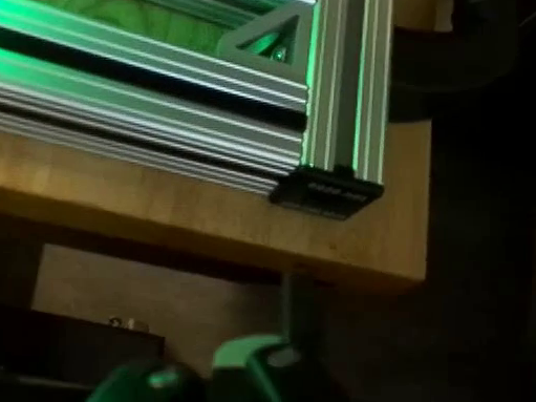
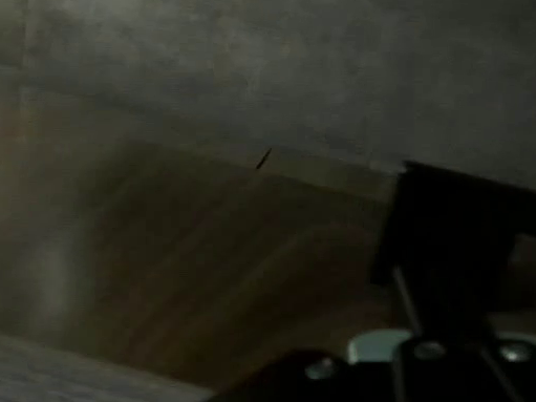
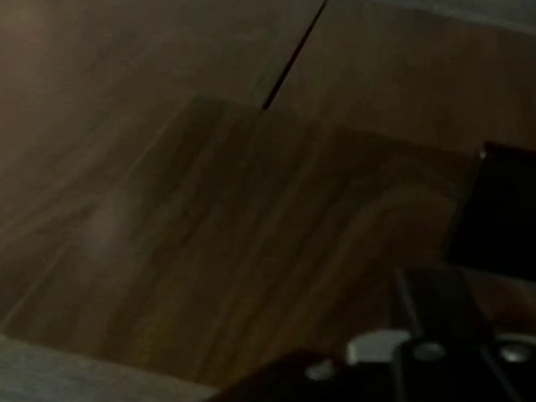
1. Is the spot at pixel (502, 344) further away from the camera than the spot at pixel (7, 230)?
no
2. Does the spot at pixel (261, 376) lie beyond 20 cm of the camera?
no
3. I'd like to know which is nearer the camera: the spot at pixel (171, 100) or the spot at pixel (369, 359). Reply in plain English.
The spot at pixel (369, 359) is closer.
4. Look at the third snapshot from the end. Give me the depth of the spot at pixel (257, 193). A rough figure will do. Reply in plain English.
Approximately 36 cm.
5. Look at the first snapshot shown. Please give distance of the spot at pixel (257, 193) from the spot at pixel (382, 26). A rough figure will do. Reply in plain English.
Best guess: 10 cm.
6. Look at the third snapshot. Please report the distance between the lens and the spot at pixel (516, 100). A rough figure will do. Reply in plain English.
Roughly 65 cm.
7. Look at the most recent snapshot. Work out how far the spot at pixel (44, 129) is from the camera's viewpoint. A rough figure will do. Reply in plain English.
46 cm, roughly.
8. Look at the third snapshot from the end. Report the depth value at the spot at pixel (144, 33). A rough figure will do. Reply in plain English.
35 cm from the camera.
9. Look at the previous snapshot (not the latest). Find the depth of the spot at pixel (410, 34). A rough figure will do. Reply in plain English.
The camera is 91 cm from the spot at pixel (410, 34).
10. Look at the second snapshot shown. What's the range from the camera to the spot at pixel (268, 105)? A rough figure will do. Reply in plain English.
Depth: 97 cm.
